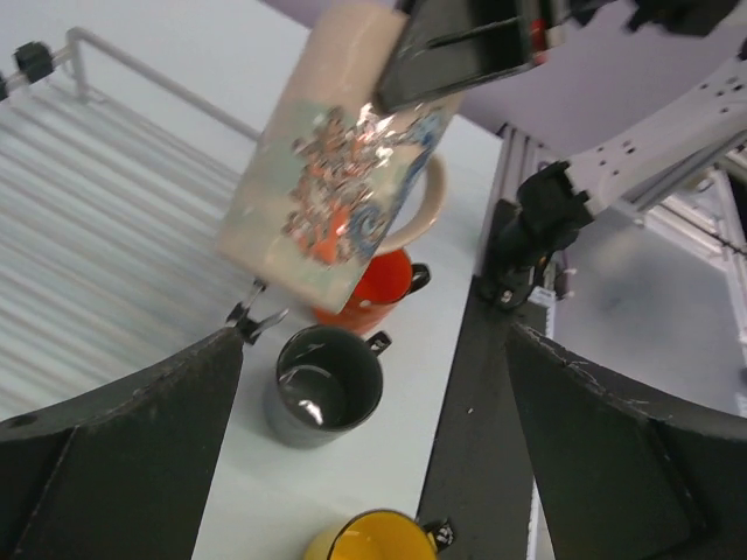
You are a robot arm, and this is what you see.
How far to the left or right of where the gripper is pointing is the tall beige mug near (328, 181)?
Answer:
left 0.8 in
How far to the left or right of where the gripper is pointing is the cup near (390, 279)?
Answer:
right 0.6 in
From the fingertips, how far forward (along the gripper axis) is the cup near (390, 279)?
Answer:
8.7 in
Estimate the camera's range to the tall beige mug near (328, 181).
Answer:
8.3 in
